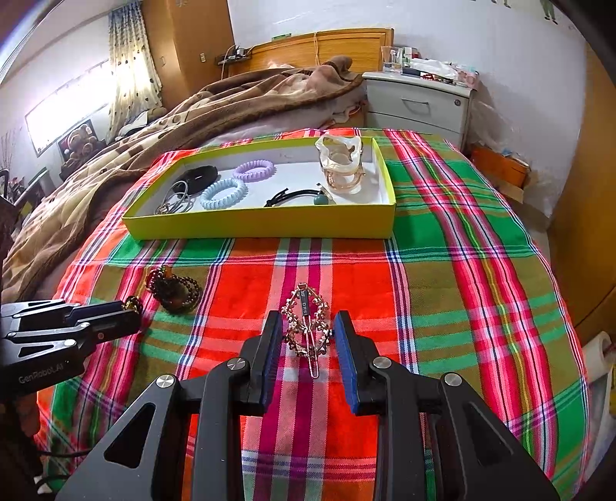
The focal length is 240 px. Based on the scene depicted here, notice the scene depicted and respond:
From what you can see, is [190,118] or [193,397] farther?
[190,118]

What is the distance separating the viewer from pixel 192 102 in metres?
1.029

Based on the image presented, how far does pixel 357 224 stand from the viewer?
0.574 ft

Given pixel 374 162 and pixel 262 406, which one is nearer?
pixel 262 406

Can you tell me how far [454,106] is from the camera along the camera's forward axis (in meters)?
0.551

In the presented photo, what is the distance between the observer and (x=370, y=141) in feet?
0.843

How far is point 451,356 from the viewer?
0.115 meters

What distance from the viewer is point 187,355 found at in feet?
0.435

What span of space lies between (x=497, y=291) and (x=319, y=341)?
141mm

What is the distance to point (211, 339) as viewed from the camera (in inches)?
5.54

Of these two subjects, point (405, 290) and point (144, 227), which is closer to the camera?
point (405, 290)

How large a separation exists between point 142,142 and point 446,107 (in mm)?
1125

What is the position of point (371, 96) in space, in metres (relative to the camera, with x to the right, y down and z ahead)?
(0.247, -0.614, 0.722)

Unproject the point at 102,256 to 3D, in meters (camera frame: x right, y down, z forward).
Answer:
(-0.251, -0.004, 0.213)

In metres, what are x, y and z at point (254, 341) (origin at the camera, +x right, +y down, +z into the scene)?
(-0.022, 0.035, 0.094)

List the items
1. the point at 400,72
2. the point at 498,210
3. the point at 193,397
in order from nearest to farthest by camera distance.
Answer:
1. the point at 193,397
2. the point at 498,210
3. the point at 400,72

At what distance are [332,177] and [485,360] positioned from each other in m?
0.197

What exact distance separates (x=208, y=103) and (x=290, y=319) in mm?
1238

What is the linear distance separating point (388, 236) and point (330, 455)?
158 mm

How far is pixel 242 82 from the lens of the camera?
1.097 metres

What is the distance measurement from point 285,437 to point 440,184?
276 mm

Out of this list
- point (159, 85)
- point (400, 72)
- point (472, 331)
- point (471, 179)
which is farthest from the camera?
point (159, 85)

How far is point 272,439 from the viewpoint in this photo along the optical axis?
97 mm
